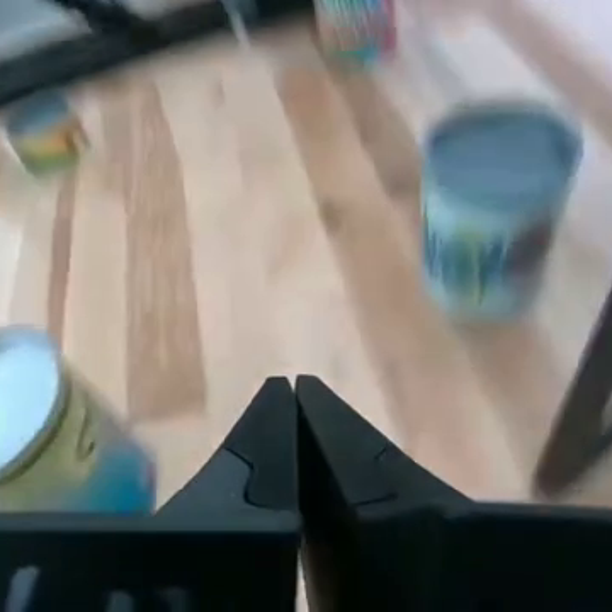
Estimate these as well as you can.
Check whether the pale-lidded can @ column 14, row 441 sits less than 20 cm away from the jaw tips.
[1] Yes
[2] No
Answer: [1]
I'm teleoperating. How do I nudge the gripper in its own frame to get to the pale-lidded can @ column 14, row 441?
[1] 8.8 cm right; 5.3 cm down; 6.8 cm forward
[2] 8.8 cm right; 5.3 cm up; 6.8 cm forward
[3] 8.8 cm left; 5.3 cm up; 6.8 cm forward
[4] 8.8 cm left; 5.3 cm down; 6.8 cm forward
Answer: [4]
